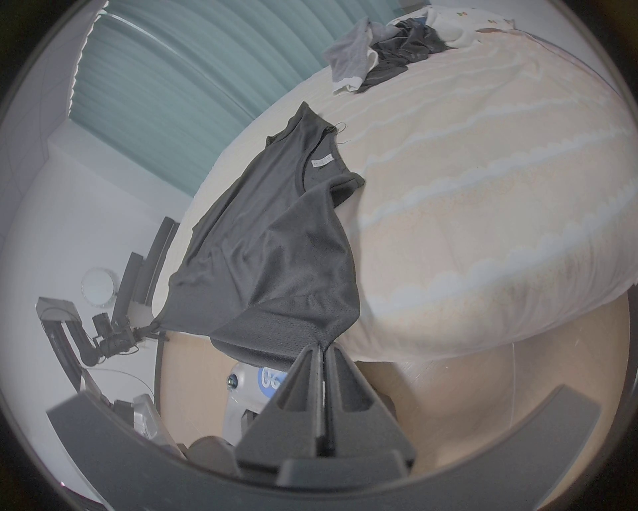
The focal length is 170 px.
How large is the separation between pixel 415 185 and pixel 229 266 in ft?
0.892

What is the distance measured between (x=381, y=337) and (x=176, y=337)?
2329 mm

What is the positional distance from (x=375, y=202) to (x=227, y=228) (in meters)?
0.291

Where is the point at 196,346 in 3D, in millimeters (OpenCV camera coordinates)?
(-1026, 763, 1165)

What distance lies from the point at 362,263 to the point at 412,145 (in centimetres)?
14.4

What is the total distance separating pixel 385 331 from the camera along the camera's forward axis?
0.117 m

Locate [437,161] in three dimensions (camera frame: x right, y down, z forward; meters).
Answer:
(0.113, -0.089, 0.131)

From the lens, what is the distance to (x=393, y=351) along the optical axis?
118 millimetres

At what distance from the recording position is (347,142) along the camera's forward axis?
225mm

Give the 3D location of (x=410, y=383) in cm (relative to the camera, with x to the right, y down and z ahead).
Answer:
(24.4, 33.8, 36.0)

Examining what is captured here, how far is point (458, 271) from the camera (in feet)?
0.313

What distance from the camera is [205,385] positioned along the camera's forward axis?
90.6cm

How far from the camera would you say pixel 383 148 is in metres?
0.179

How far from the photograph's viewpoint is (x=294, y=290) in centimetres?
15.4

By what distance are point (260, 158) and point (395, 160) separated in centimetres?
32.5

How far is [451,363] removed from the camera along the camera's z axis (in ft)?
1.078

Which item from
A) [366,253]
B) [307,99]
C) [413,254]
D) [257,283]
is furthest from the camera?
[307,99]

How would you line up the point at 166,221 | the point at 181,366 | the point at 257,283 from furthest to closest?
1. the point at 166,221
2. the point at 181,366
3. the point at 257,283

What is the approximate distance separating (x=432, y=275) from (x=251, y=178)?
39.1cm

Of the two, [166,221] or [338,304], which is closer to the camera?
[338,304]

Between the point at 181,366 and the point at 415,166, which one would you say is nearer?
the point at 415,166

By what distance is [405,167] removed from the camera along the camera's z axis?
15.1 cm

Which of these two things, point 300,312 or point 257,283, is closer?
point 300,312
